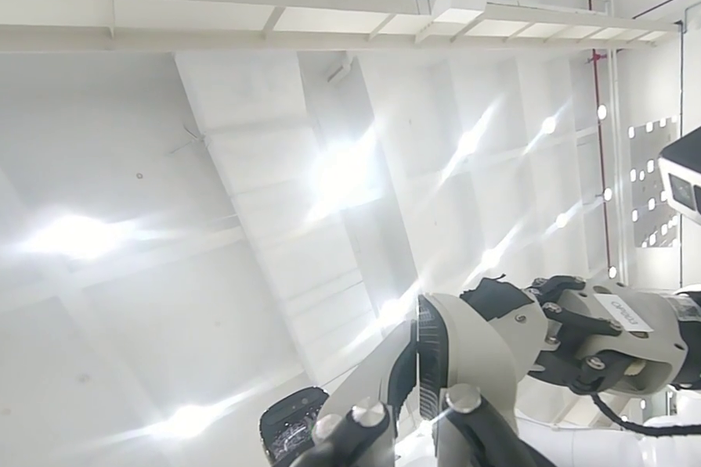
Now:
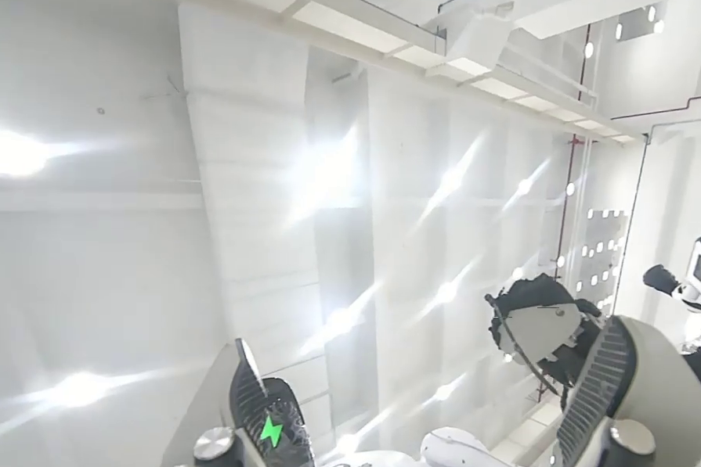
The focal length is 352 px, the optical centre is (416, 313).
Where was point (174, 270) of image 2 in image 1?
[234, 300]
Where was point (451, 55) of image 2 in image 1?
[437, 11]
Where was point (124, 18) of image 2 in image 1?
[134, 85]
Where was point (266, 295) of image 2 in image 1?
[317, 303]
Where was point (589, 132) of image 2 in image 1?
[610, 42]
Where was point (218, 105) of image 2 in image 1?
[232, 139]
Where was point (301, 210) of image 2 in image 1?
[329, 215]
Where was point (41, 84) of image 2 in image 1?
[87, 167]
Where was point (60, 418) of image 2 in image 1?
[181, 445]
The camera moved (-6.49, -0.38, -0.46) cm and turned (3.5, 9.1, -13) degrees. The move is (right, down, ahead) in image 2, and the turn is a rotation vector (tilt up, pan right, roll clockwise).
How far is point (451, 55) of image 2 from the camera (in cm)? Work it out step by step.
Match in image 1: (437, 11)
Lens distortion: small
Without the rotation = (437, 11) rotated by (-3.5, -9.1, 13) degrees = (443, 55)
Disparity in x = 443 − 451 = -8 px, too small to triangulate
Depth by eye ≈ 271.3 cm
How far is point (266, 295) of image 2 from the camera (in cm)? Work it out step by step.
Match in image 1: (317, 303)
Lens distortion: small
Without the rotation = (317, 303) rotated by (-3.5, -9.1, 13) degrees = (257, 295)
Disparity in x = 257 − 266 = -9 px, too small to triangulate
Depth by eye ≈ 294.1 cm
